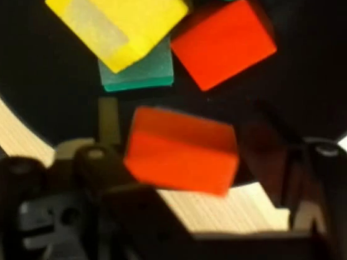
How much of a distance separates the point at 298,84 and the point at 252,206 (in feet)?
0.328

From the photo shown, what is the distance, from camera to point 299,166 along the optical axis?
0.431ft

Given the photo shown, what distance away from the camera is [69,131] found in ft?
0.680

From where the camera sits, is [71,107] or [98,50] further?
[71,107]

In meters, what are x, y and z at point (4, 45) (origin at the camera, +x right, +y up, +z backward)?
(-0.073, 0.037, -0.190)

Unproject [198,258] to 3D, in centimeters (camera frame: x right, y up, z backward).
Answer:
(0.4, -2.1, -7.8)

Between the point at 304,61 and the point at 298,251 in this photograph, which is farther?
the point at 304,61

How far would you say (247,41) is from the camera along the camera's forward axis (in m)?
0.194

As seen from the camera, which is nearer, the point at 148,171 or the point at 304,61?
the point at 148,171

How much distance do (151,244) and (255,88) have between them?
0.149m

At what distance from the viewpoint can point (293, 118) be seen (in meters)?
0.205

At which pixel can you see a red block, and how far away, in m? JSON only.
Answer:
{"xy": [182, 150], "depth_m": 0.156}

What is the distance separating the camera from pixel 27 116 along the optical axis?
0.197 meters

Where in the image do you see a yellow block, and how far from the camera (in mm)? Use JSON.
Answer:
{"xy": [117, 1], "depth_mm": 162}

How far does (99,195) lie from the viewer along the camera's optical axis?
0.323 feet

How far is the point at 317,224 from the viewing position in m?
0.098

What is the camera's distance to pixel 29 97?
19.9cm

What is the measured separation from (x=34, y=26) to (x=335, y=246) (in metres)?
0.158
